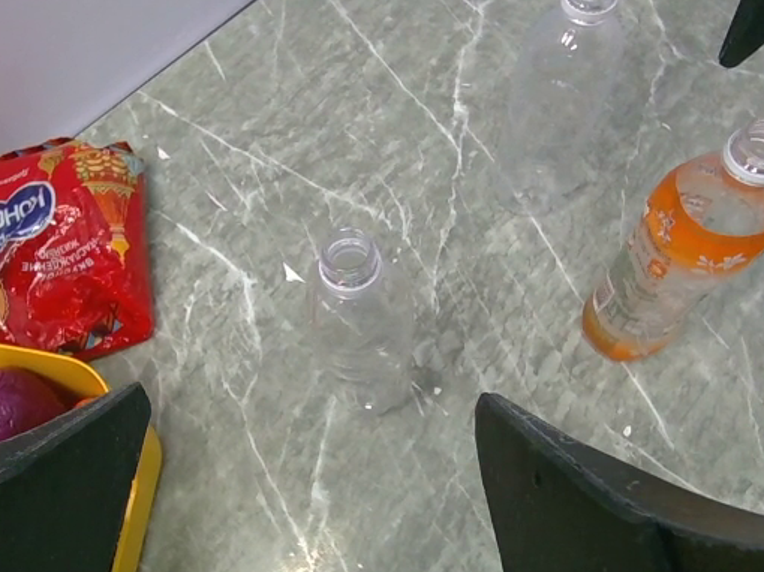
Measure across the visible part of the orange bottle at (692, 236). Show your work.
Real size ≈ 6.0 cm
Edge pixels: (652, 194), (731, 276)
Size in pixels = √((731 − 652)² + (276 − 194)²) = 114 px
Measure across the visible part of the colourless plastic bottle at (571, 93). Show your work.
Real size ≈ 6.4 cm
Edge pixels: (513, 77), (604, 102)
Size in pixels = √((604 − 513)² + (102 − 77)²) = 94 px
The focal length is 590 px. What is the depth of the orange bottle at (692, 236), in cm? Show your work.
Distance from the camera = focal length × real size ÷ size in pixels = 590 × 6.0 ÷ 114 = 31.1 cm
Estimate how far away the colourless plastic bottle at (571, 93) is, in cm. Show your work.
Distance from the camera = focal length × real size ÷ size in pixels = 590 × 6.4 ÷ 94 = 40.2 cm
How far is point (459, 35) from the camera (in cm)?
59.8
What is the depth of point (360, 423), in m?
0.459
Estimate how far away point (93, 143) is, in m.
0.600
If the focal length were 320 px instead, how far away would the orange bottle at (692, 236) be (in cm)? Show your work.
Distance from the camera = focal length × real size ÷ size in pixels = 320 × 6.0 ÷ 114 = 16.8 cm
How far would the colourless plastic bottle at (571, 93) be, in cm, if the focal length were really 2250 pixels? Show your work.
Distance from the camera = focal length × real size ÷ size in pixels = 2250 × 6.4 ÷ 94 = 153.2 cm
